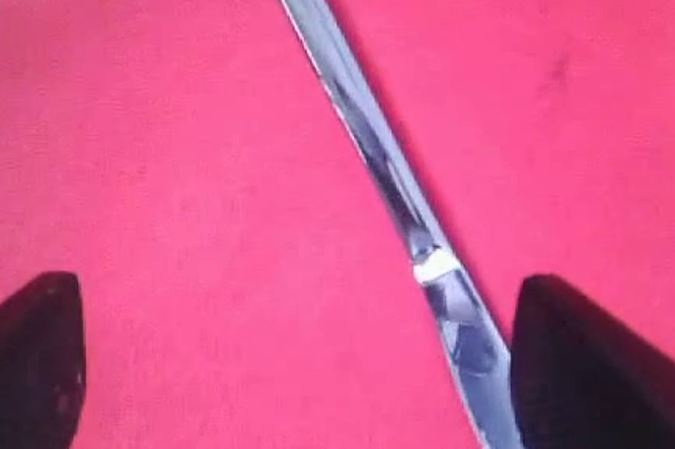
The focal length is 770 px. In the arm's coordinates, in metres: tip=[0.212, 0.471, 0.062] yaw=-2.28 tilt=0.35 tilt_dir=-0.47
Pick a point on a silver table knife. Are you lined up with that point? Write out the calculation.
Silver table knife: at (475, 344)
Going straight down, the gripper lands at: (313, 237)
Offset right in the image ≈ 0.040 m
Offset up in the image ≈ -0.025 m
Image right, in the arm's axes = (cos(yaw), sin(yaw)) = (cos(-2.28), sin(-2.28)) = (-0.651, -0.759)
Image up, in the arm's axes = (-sin(yaw), cos(yaw)) = (0.759, -0.651)
Move = offset right · image right + offset up · image up = 0.040 · (-0.651, -0.759) + (-0.025) · (0.759, -0.651) = (-0.045, -0.014) m
New position = tip + move = (0.212, 0.471) + (-0.045, -0.014) = (0.167, 0.457) m
Length of the move = √((-0.045)² + (-0.014)²) = 0.047 m
Lined up (within 0.02 m)? 0.047 ≥ 0.02, so no
